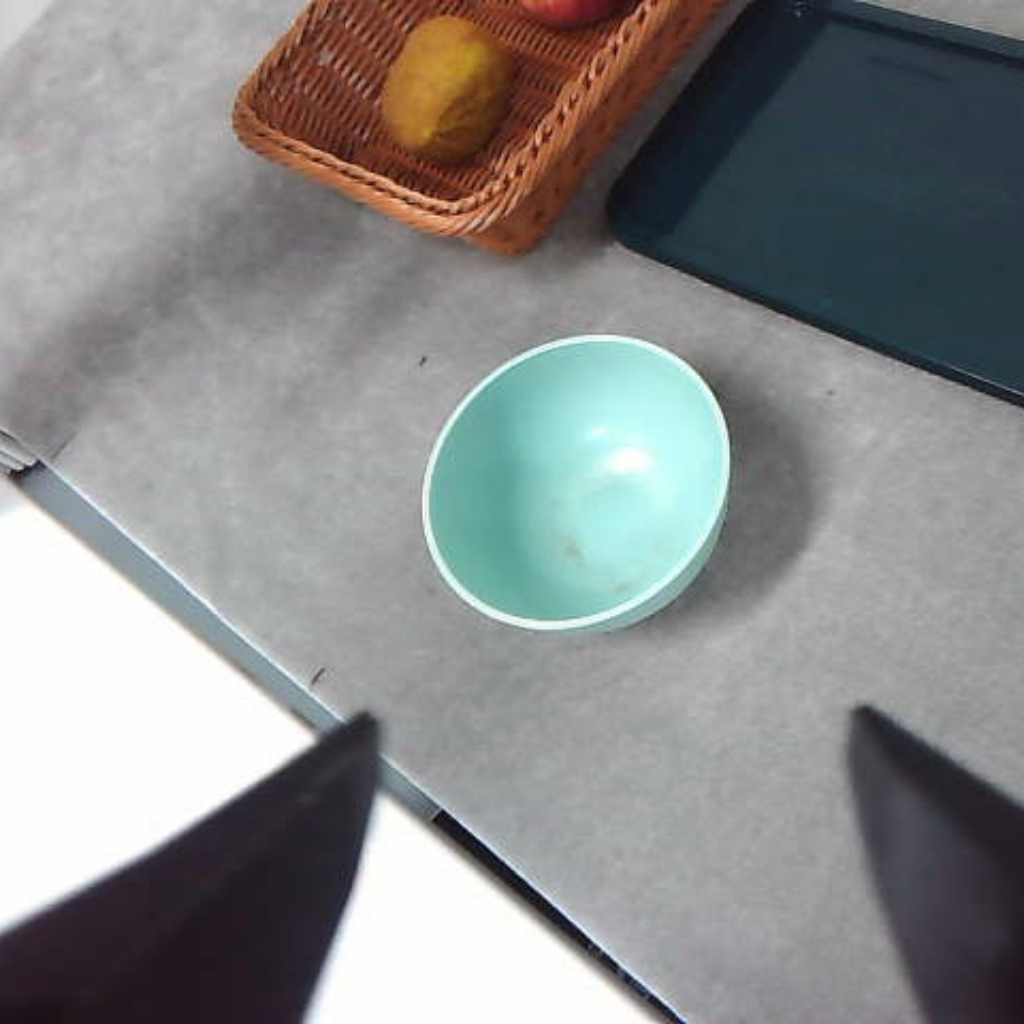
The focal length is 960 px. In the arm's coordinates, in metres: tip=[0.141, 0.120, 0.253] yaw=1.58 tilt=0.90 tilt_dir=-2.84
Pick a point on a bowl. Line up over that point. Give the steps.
Bowl: pixel (577, 481)
Spot straight below the gripper: (840, 909)
Error right in the image ≈ -0.093 m
Error up in the image ≈ 0.172 m
Image right, in the arm's axes = (cos(yaw), sin(yaw)) = (cos(1.58), sin(1.58)) = (-0.009, 1.000)
Image up, in the arm's axes = (-sin(yaw), cos(yaw)) = (-1.000, -0.009)
Move = error right × image right + error up × image up = -0.093 × (-0.009, 1.000) + 0.172 × (-1.000, -0.009) = (-0.171, -0.095) m
Goal = tip + move = (0.141, 0.120) + (-0.171, -0.095) = (-0.030, 0.025) m
Distance to move = √((-0.171)² + (-0.095)²) = 0.196 m
Already lined up (within 0.02 m)? 0.196 ≥ 0.02, so no
